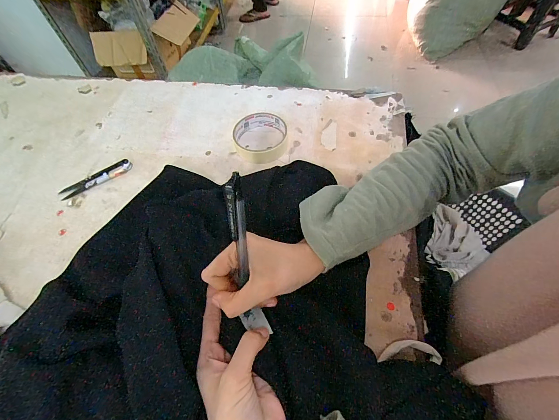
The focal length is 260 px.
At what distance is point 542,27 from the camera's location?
1.603 meters

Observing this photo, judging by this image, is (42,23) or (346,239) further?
(42,23)

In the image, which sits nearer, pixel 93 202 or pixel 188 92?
pixel 93 202

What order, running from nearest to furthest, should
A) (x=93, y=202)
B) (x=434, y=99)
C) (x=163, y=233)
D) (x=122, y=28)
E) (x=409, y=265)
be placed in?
1. (x=409, y=265)
2. (x=163, y=233)
3. (x=93, y=202)
4. (x=122, y=28)
5. (x=434, y=99)

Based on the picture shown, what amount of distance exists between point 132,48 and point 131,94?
1.100 meters

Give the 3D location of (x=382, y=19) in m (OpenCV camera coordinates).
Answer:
(0.798, -1.468, 2.017)

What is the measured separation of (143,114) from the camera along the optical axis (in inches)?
18.15

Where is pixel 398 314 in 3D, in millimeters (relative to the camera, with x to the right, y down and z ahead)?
(125, 110, 275)

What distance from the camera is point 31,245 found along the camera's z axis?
1.106ft

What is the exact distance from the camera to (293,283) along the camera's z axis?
0.807ft

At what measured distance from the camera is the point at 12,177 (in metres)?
0.396

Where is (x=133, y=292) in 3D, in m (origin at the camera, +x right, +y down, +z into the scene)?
(-0.168, 0.095, 0.300)

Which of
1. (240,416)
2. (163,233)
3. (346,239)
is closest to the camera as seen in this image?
(240,416)

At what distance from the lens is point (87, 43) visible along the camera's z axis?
135.3 centimetres

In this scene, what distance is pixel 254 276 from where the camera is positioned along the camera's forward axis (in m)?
0.232

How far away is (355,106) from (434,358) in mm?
373

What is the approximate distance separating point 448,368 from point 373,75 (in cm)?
186.3

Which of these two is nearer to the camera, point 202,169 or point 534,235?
point 534,235

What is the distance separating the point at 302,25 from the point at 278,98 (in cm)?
216.5

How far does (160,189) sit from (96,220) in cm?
9.7

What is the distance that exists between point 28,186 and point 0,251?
103 mm

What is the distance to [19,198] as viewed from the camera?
37.5 centimetres

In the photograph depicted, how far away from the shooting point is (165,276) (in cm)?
31.0
